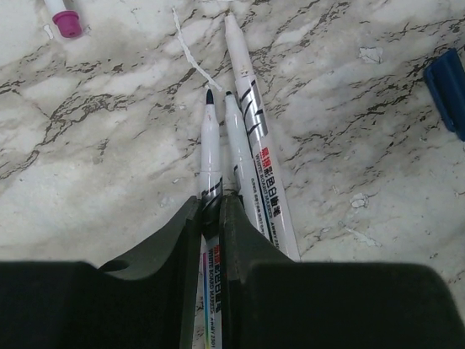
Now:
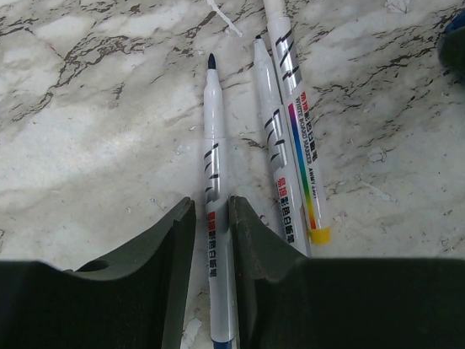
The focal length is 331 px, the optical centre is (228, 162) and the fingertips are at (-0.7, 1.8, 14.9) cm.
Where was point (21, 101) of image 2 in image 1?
[8, 159]
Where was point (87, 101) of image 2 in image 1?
[72, 157]
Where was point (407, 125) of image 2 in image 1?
[387, 170]
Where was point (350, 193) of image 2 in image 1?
[334, 239]
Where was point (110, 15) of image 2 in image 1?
[94, 75]
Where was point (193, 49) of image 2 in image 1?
[174, 104]
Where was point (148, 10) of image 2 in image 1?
[131, 69]
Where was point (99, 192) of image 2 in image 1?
[85, 246]
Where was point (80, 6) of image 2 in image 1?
[65, 67]
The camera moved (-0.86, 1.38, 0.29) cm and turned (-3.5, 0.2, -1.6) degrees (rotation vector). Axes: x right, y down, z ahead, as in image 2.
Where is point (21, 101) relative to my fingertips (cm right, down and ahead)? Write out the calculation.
Same point in image 1: (8, 159)
Lens distortion: small
Corrected for the turn = (8, 159) rotated by (3.5, -0.2, 1.6) degrees = (6, 133)
Shift in y = 133 - 101 = 32 px
Pixels from centre = 133 - 162 = -29 px
Depth = (focal length × move down - pixels from centre × move ahead) / shift = (331 × 1.38 - (-29) × 0.29) / 32 = (456.78 - (-8.41)) / 32 = 465.19 / 32 = 14.5 cm
Right of the camera = (x - centre x) × depth / focal length = (21 - 228) × 14.5 / 331 = -9.1 cm
Down from the camera = (y - centre y) × depth / focal length = (101 - 162) × 14.5 / 331 = -2.7 cm
Offset = (right, down, depth) - fingertips = (-9.1, -2.7, 14.5) - (-0.7, 1.8, 14.9) = (-8.4, -4.5, -0.4) cm
Would closing now pinch that exact spot? no
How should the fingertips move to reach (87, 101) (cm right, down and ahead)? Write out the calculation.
Same point in image 1: (72, 157)
Lens distortion: small
Corrected for the turn = (72, 157) rotated by (3.5, -0.2, 1.6) degrees = (71, 132)
Shift in y = 132 - 101 = 31 px
Pixels from centre = 132 - 162 = -30 px
Depth = (focal length × move down - pixels from centre × move ahead) / shift = (331 × 1.38 - (-30) × 0.29) / 31 = (456.78 - (-8.7)) / 31 = 465.48 / 31 = 15.0 cm
Right of the camera = (x - centre x) × depth / focal length = (87 - 228) × 15.0 / 331 = -6.4 cm
Down from the camera = (y - centre y) × depth / focal length = (101 - 162) × 15.0 / 331 = -2.8 cm
Offset = (right, down, depth) - fingertips = (-6.4, -2.8, 15.0) - (-0.7, 1.8, 14.9) = (-5.7, -4.6, 0.1) cm
Would closing now pinch that exact spot? no
